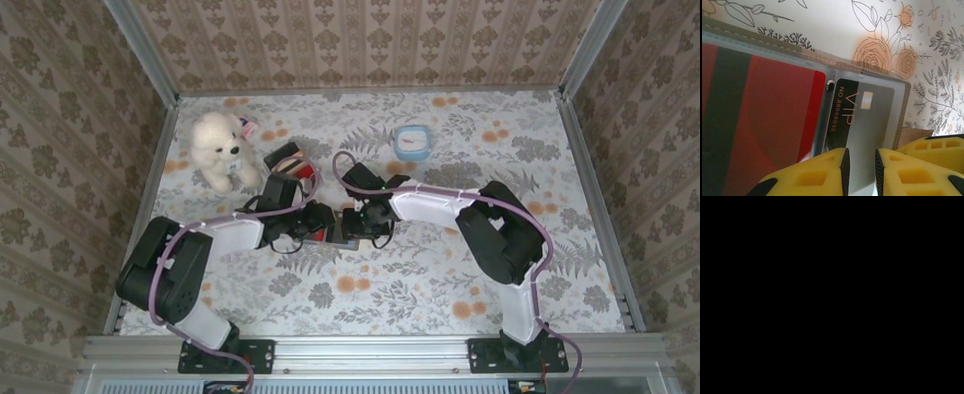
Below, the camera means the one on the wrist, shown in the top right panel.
<question>Could you tell me the side and height adjustment to line the gripper up with the grey card at (864, 117)?</question>
<answer>right 0.2 cm, up 0.3 cm</answer>
<question>So is the red card at (766, 121) left of the fingers, or right of them?</question>
<answer>left</answer>
<question>What's the along-axis gap between the gripper tips and the grey card at (864, 117)?</question>
<answer>approximately 3.0 cm</answer>
<question>How much distance separates the camera from the red card at (766, 121)?</question>
<answer>approximately 8.0 cm</answer>
